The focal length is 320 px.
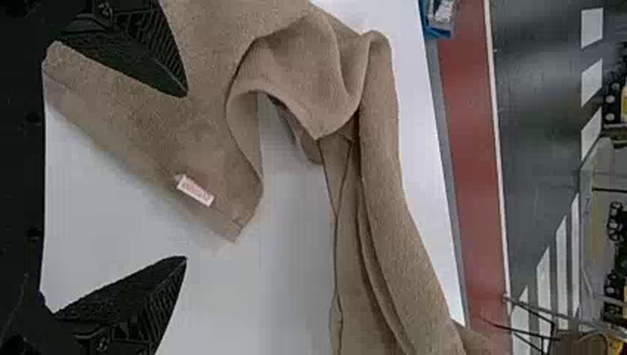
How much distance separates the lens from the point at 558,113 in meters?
4.182

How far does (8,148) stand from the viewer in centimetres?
8.7

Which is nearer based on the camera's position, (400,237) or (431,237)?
(400,237)

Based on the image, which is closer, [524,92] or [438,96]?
[438,96]

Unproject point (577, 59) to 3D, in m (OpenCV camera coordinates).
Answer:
(3.962, -1.748, 4.762)

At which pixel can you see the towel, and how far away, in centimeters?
(385, 185), 29.8 centimeters

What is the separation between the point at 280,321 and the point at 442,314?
0.147 m

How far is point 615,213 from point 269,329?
9075 mm

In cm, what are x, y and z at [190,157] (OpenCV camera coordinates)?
(-9.4, -1.4, 24.2)

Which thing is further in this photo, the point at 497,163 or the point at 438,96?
the point at 497,163

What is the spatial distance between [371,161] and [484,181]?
9.071ft

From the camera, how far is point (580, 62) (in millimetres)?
4921

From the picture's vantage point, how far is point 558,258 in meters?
4.479

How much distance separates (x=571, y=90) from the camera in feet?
15.159

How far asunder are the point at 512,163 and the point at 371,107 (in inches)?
133.27

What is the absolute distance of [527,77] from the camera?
3311mm

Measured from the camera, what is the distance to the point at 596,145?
595.3 centimetres

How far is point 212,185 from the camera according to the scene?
254 mm
